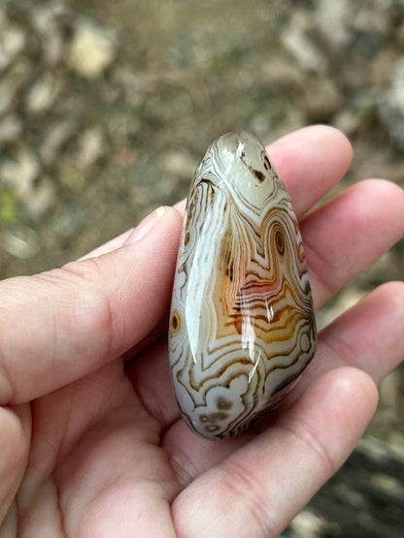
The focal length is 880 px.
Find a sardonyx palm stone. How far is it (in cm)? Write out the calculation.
Position in the image: (239, 292)
Endpoints: (233, 434), (245, 132)
Span in pixels = √((245 − 233)² + (434 − 132)²) = 302 px
True span ≈ 6.3 cm
Distance from the camera = focal length × true span ÷ span in pixels = 880 × 6.3 ÷ 302 = 18.4 cm
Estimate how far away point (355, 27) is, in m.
0.265
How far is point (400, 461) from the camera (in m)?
0.246
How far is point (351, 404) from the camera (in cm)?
19.2
